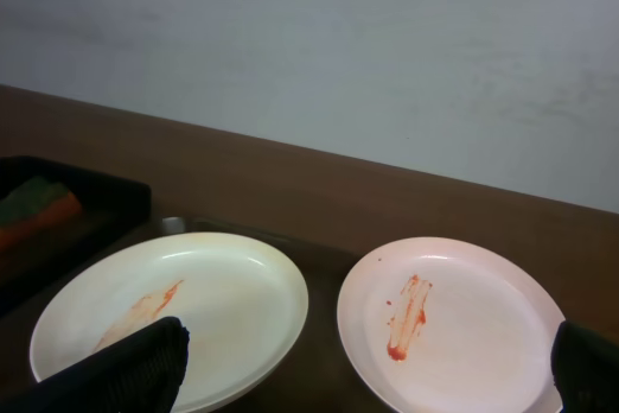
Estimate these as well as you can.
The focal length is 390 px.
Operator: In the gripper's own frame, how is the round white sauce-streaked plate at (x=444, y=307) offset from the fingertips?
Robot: Right by 0.066m, down by 0.159m, forward by 0.198m.
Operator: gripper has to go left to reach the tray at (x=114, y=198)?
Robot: Yep.
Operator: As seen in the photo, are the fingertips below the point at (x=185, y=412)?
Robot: Nope.
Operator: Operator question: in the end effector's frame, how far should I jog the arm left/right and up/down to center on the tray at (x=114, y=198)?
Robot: Left by 0.277m, down by 0.102m.
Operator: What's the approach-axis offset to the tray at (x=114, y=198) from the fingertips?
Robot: Around 0.303m.
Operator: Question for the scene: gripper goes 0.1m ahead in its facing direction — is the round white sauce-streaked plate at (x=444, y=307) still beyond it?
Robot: Yep.
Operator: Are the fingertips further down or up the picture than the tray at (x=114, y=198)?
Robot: Down.
